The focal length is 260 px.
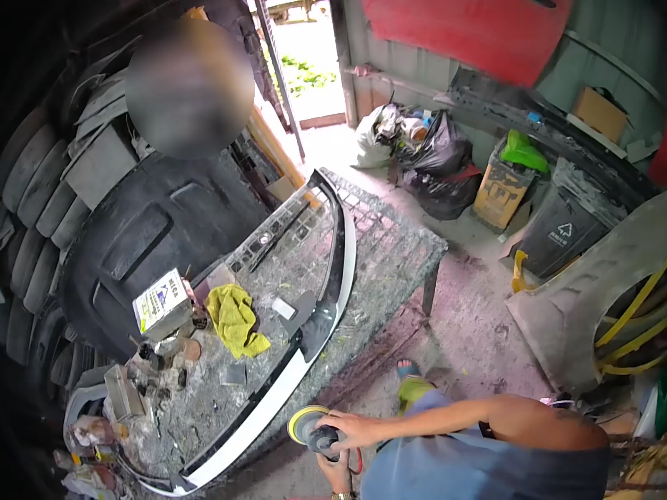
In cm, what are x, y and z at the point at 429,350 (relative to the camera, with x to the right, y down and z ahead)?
(55.8, 60.1, 136.4)

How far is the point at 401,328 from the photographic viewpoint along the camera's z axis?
1457 mm

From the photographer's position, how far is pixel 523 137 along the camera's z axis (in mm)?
1083

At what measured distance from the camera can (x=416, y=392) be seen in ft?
2.171

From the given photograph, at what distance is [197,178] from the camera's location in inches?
54.51

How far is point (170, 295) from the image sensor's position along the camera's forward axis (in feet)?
2.415

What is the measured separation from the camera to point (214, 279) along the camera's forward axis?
37.43 inches

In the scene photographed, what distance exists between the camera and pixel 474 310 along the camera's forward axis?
1446mm

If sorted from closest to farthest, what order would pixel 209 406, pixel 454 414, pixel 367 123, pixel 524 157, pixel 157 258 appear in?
pixel 454 414 < pixel 209 406 < pixel 524 157 < pixel 157 258 < pixel 367 123

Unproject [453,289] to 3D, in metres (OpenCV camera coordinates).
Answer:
(0.775, 0.255, 1.511)

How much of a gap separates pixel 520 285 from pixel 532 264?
0.234 meters

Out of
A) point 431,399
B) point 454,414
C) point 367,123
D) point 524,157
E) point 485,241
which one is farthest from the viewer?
point 367,123

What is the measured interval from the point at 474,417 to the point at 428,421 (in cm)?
8.6

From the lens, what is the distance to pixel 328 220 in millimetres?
956

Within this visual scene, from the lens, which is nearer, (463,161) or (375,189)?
(463,161)

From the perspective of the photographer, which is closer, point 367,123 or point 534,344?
point 534,344

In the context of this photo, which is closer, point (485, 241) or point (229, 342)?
point (229, 342)

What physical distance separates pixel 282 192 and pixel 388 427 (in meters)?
1.726

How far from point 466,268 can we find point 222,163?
67.58 inches

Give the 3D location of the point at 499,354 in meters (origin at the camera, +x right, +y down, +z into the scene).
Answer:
(1.010, 0.655, 1.241)

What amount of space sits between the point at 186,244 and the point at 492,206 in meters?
2.123

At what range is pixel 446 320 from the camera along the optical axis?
56.30 inches

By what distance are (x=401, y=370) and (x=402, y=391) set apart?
2.004 feet
